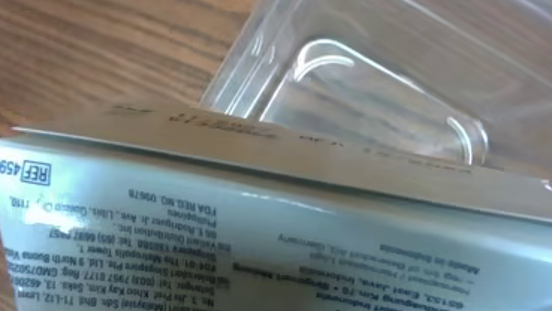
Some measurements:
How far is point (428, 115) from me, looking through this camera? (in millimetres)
251

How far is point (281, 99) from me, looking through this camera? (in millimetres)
249

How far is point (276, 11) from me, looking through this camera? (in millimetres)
252

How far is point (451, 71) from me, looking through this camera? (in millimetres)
253

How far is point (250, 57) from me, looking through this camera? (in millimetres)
250

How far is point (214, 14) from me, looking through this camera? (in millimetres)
251

